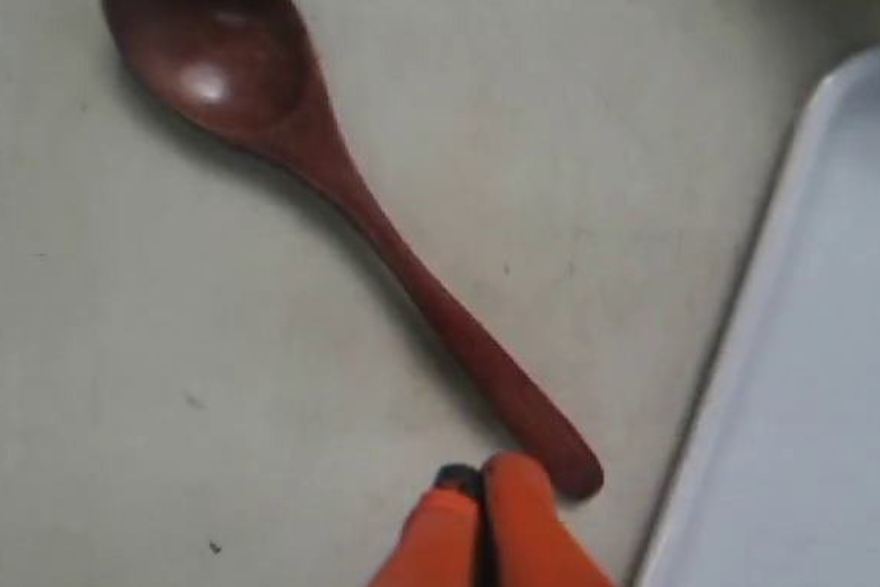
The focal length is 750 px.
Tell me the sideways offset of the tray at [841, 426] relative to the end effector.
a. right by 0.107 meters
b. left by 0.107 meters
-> a.
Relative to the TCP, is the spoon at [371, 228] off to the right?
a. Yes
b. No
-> b.
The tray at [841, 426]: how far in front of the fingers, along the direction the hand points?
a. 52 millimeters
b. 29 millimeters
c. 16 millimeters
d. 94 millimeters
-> d.
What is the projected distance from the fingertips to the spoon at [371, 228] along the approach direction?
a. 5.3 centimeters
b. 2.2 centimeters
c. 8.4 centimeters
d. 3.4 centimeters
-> c.
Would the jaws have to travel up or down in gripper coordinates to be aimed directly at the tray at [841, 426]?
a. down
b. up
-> a.
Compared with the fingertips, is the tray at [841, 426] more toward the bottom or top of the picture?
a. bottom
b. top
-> b.
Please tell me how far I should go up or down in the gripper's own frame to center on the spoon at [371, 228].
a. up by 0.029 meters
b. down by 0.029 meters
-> a.
